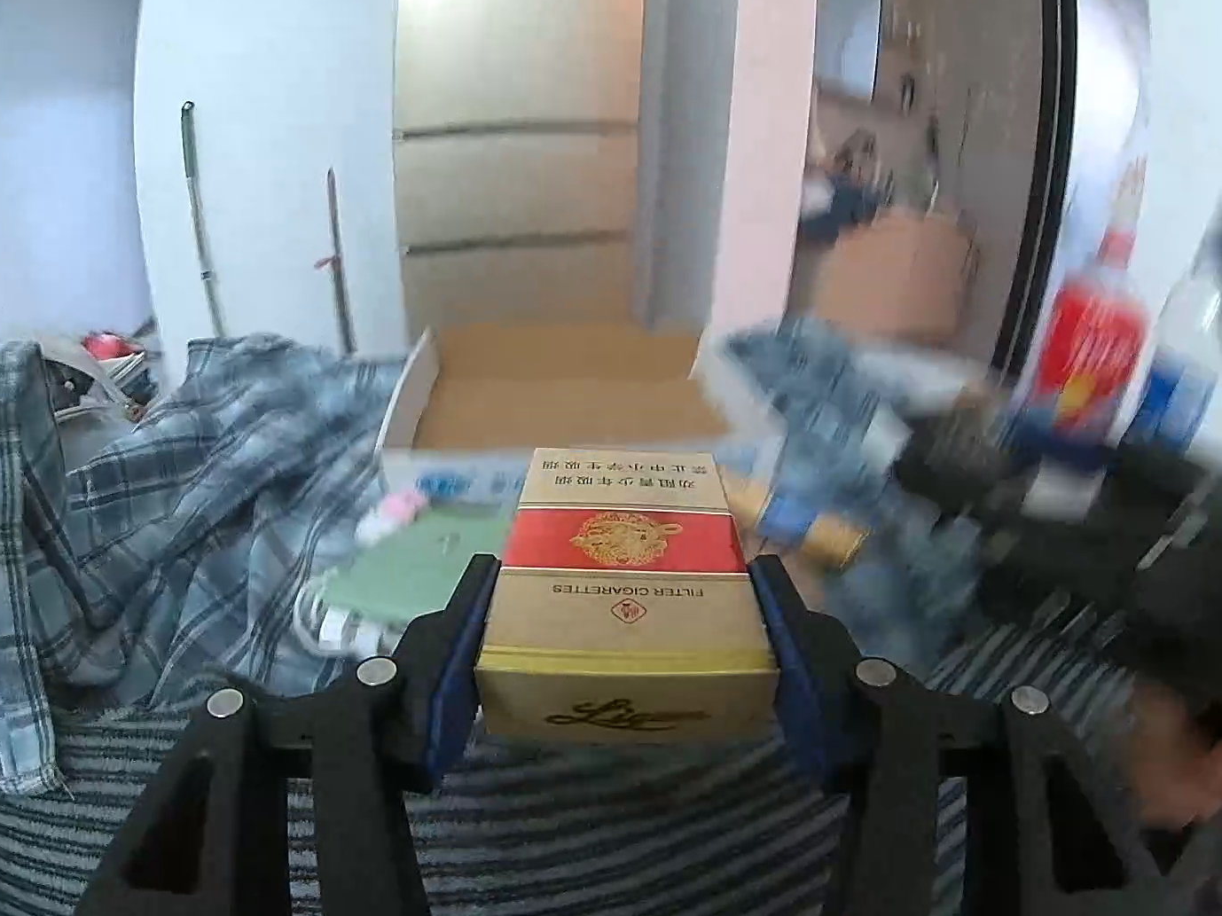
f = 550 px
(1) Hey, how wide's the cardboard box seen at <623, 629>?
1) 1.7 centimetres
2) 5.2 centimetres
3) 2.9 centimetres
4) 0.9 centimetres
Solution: 2
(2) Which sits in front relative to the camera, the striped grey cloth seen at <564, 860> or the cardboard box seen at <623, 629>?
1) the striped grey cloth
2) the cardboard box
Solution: 2
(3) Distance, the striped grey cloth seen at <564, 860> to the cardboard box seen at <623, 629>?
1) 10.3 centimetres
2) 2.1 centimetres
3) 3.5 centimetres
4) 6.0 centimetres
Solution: 1
